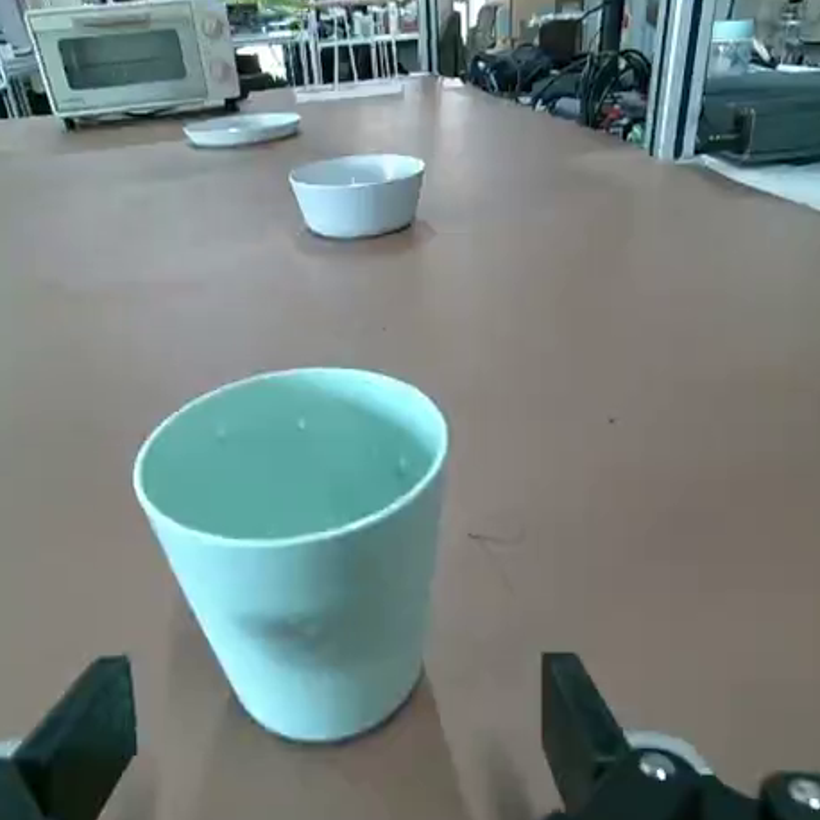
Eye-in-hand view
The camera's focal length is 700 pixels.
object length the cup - 10.1 cm
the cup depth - 14.0 cm
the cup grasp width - 6.6 cm
